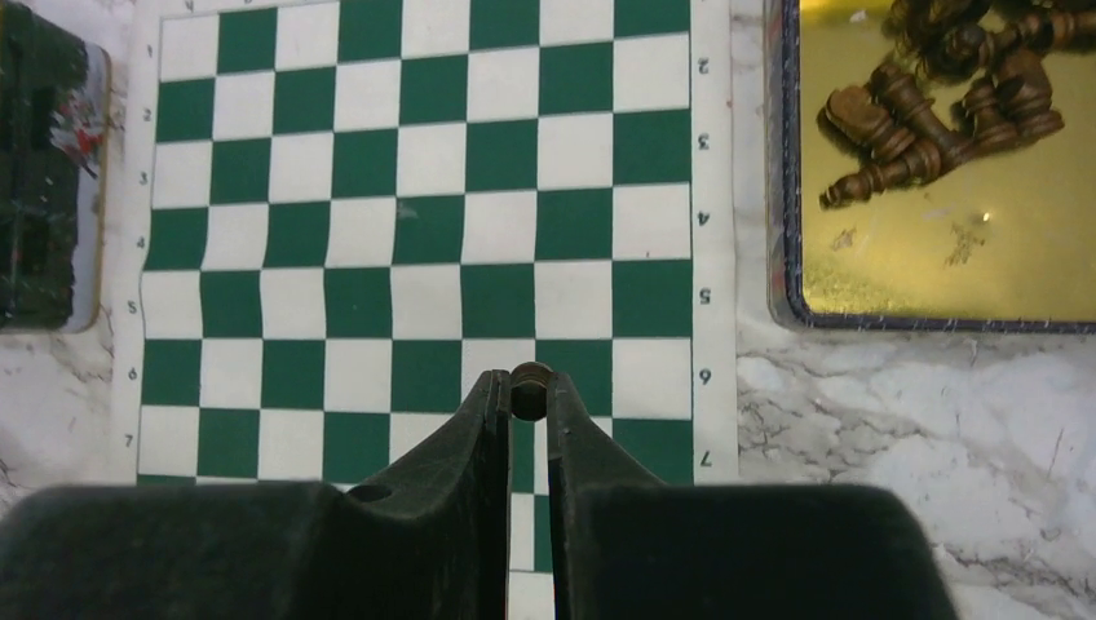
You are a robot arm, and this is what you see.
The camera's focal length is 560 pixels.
**Which one is closer up, the board at 428,206 or the dark brown pawn at 857,116?**
The closer one is the dark brown pawn.

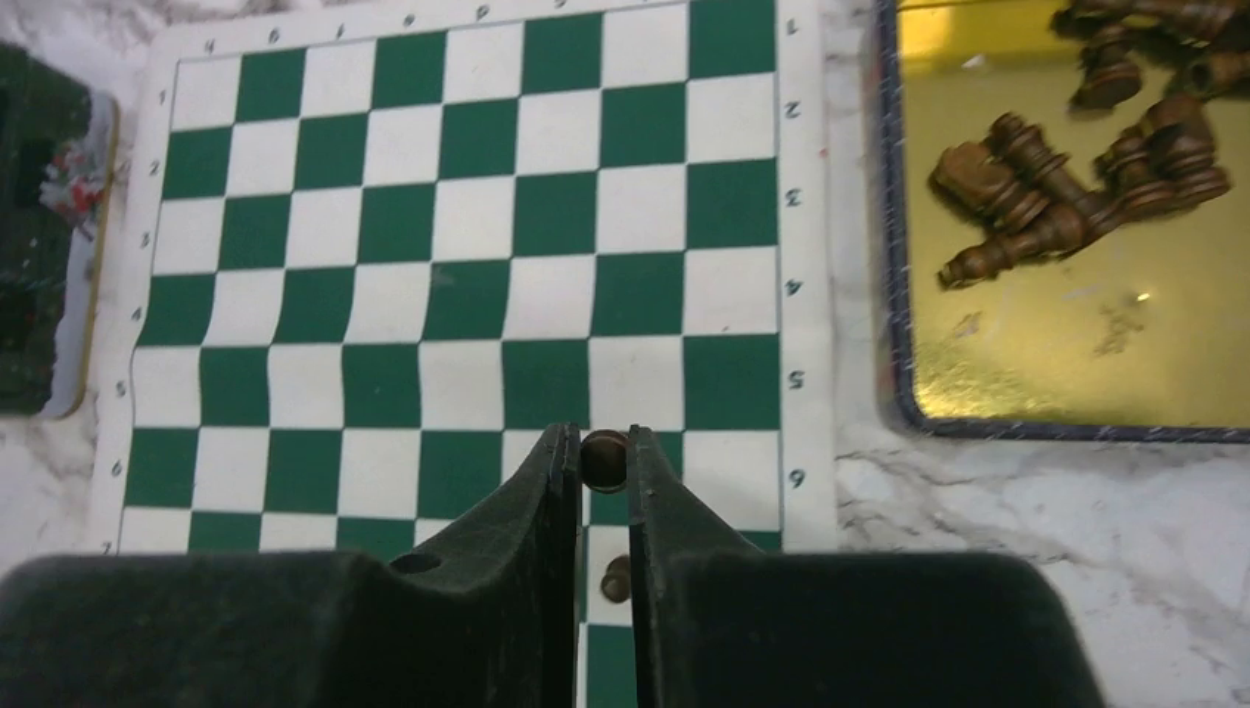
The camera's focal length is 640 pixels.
**Which one is closer up, the dark brown pawn at 978,180 or the board at 475,214?**
The closer one is the dark brown pawn.

